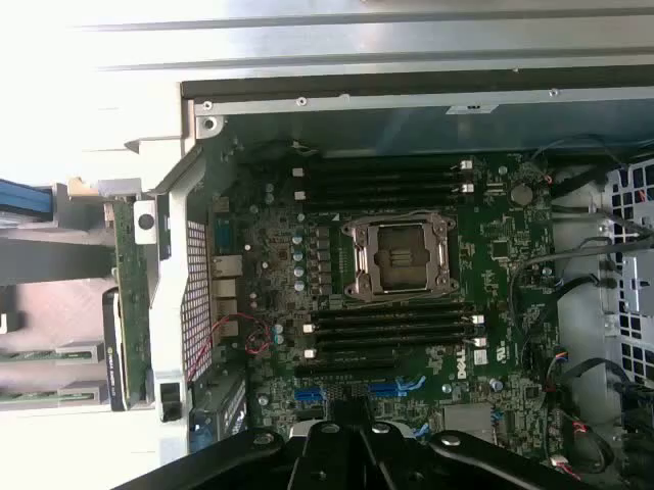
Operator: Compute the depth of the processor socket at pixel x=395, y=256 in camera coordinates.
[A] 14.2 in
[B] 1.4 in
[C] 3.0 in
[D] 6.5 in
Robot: A
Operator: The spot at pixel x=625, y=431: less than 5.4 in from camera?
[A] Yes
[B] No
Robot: B
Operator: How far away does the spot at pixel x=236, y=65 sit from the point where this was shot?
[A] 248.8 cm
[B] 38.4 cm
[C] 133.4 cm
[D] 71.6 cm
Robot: B
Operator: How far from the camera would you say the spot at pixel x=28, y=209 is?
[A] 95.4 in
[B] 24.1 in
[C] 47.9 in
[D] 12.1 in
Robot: D
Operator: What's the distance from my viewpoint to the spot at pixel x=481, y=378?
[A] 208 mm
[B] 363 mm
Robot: B
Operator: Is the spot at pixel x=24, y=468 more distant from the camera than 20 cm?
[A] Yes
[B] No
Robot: A
